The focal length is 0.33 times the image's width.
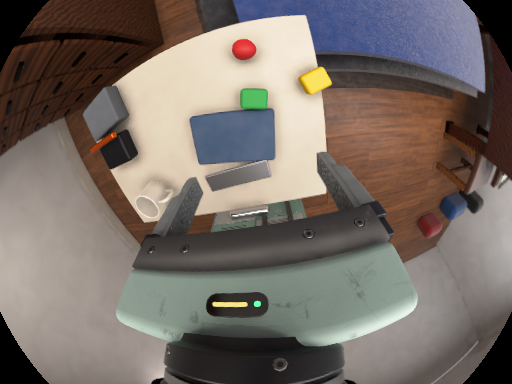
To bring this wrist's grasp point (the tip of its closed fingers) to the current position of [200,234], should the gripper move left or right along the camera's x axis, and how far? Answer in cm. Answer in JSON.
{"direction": "left", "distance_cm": 2.4}

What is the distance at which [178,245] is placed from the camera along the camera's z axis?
6.7 cm

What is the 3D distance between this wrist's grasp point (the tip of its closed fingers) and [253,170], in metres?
0.297

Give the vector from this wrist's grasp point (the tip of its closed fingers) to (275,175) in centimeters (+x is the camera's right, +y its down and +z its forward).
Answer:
(5.4, -2.9, 31.4)

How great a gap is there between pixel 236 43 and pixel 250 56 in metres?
0.041

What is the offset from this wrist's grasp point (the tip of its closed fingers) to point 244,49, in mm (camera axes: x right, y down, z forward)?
(-22, -256, 93)

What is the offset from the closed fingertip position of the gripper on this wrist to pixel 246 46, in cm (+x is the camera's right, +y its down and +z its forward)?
(-1.8, -26.2, 9.0)

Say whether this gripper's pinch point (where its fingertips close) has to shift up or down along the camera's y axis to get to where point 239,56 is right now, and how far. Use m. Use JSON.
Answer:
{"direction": "up", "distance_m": 0.252}

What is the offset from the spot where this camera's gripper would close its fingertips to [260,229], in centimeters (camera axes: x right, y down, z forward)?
(0.2, 3.1, -8.6)

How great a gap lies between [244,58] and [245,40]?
0.133 ft

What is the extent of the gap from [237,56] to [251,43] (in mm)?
40

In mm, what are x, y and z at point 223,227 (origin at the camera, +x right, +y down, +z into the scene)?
(-188, 206, 959)

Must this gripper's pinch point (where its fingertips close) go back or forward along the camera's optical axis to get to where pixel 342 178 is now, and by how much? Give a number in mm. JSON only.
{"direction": "back", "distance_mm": 52}

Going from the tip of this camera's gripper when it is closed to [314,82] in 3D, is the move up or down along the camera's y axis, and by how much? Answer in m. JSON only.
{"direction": "up", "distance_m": 0.211}

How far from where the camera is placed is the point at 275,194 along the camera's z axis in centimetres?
50.4

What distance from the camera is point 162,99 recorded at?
1.102 ft

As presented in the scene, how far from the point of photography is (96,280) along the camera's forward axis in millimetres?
1141

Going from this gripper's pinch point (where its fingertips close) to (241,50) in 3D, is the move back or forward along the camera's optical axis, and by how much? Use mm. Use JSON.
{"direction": "forward", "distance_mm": 95}

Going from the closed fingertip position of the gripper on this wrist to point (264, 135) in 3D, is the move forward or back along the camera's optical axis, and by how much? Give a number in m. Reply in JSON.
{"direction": "forward", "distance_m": 0.226}

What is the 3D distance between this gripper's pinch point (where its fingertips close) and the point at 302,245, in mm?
104
